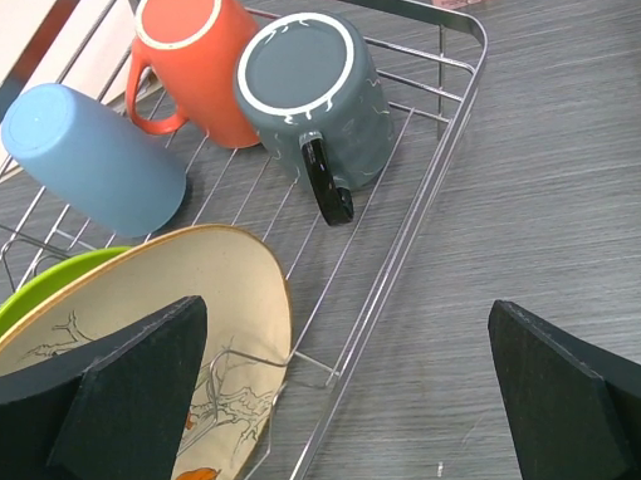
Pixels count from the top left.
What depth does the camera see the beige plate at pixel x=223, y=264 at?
9.8 inches
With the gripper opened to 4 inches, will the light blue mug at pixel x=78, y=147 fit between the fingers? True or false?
True
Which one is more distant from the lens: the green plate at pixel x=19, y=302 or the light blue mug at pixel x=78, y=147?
The light blue mug
